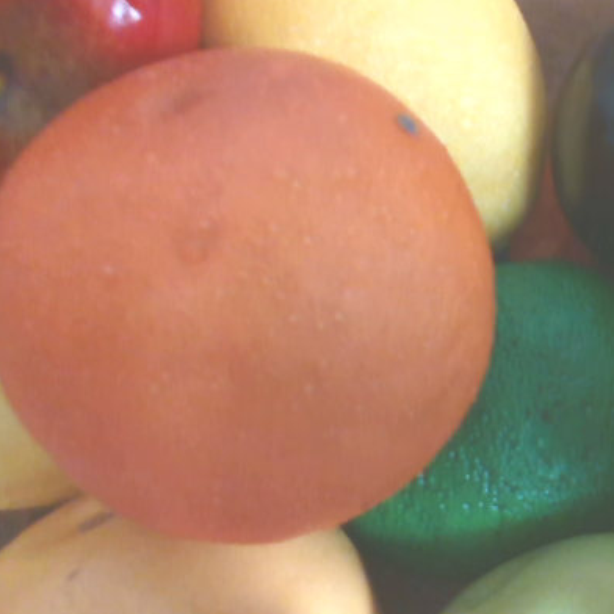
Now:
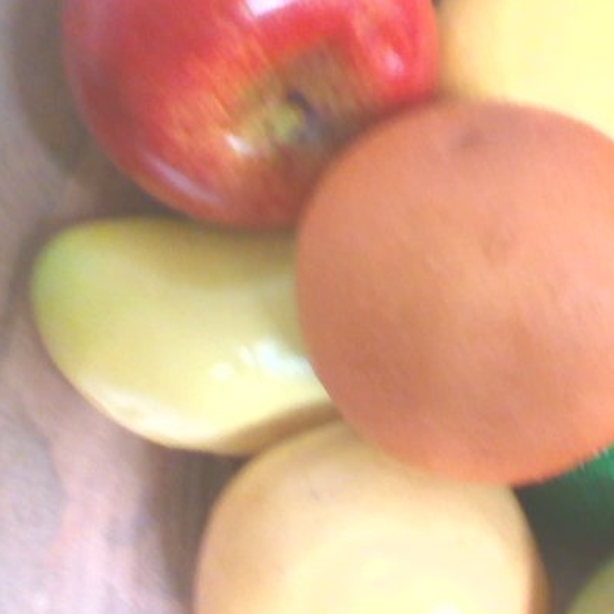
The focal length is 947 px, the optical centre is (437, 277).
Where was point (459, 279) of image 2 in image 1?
[148, 291]
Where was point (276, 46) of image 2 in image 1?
out of view
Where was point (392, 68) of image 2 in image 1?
[119, 16]
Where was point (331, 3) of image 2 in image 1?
out of view
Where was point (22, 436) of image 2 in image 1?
out of view
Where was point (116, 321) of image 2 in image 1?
out of view
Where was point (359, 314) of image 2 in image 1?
[29, 342]
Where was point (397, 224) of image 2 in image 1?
[67, 221]
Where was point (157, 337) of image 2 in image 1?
out of view
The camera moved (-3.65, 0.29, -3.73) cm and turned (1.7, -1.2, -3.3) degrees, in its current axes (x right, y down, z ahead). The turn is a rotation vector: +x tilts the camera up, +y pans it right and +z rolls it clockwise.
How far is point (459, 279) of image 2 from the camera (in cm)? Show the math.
Match in image 1: (148, 291)
Lens distortion: small
Without the rotation = (148, 291) rotated by (-1.7, 1.2, 3.3) degrees = (168, 303)
Parallax in x = 168 - 459 = -291 px
Pixels from centre = 168 - 437 = -269 px
Depth = (focal length * move right - pixels from centre * move ahead) / parallax = (947 * (-3.65) - (-269) * (-3.73)) / (-291) = (-3456.55 - 1003.37) / (-291) = -4459.92 / (-291) = 15.3 cm
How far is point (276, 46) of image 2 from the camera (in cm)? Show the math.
Match in image 1: out of view, so can't triangulate
Depth ~ 18.2 cm
